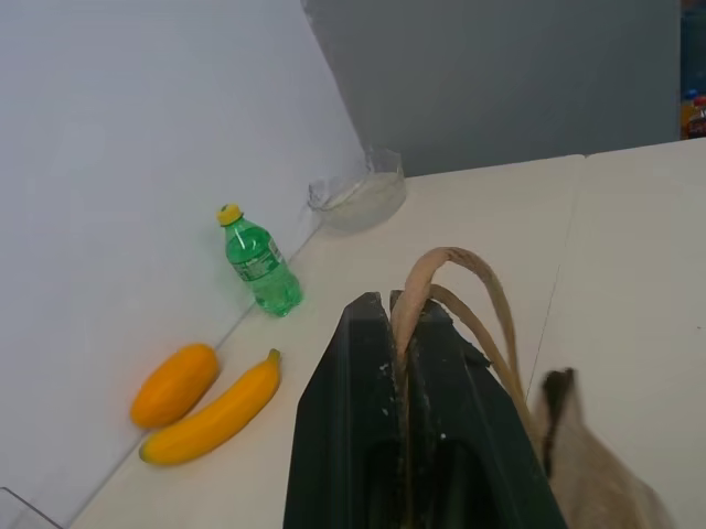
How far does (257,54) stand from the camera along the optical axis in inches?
25.63

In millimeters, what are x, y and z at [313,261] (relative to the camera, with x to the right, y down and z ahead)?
(-63, -9, 679)

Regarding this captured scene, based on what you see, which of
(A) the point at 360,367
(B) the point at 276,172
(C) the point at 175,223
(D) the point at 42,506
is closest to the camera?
(A) the point at 360,367

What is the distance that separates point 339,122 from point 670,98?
0.566 meters

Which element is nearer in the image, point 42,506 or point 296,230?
point 42,506

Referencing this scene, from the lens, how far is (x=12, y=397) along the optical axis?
407 mm

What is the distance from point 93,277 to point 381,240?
37.4 centimetres

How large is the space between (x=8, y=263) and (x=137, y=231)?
5.14 inches

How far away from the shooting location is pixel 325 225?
0.765 metres

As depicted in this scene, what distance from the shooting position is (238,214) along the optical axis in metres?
0.533

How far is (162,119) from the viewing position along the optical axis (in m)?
0.534

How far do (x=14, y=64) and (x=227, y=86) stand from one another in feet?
0.828

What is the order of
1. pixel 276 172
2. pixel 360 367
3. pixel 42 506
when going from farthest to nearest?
pixel 276 172
pixel 42 506
pixel 360 367

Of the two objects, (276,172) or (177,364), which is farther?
(276,172)

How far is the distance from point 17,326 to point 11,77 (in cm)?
24.0

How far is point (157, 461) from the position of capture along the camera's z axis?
0.443m

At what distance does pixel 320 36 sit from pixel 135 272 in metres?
0.513

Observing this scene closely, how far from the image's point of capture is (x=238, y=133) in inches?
24.57

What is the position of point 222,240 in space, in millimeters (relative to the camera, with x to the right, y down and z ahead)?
(-184, -38, 604)

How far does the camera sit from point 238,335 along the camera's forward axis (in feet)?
1.970

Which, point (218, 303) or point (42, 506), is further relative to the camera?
point (218, 303)

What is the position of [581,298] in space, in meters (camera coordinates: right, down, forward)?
(0.211, 0.028, 0.402)

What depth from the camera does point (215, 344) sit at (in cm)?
59.4
